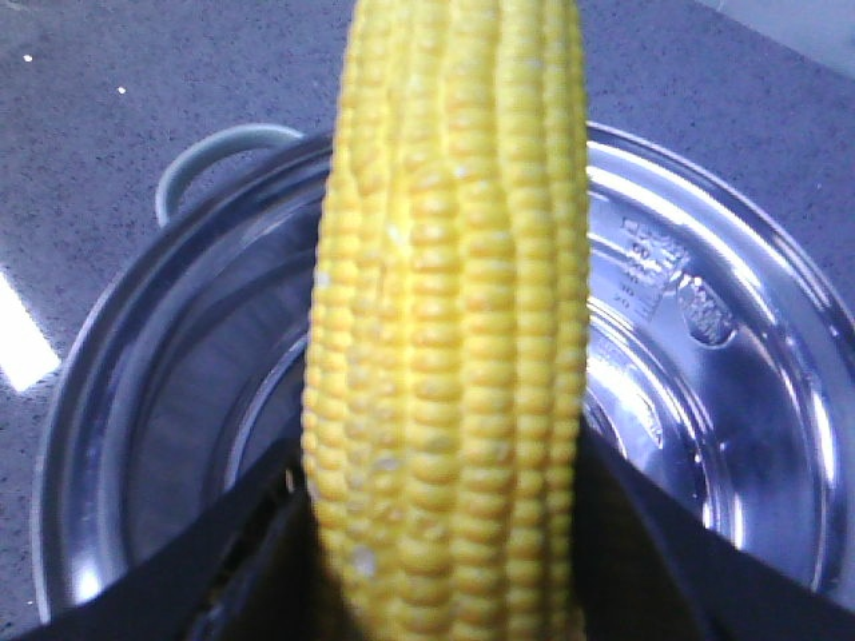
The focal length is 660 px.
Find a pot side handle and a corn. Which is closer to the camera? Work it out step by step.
Pot side handle: at (214, 154), depth ~ 26.8 cm
Corn: at (448, 334), depth ~ 9.6 cm
Depths: 9.6 < 26.8
Closer to the camera: corn
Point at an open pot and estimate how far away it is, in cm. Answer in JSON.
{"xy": [120, 374], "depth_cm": 20.7}
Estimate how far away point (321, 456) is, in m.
0.10
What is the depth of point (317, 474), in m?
0.10
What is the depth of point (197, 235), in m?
0.23
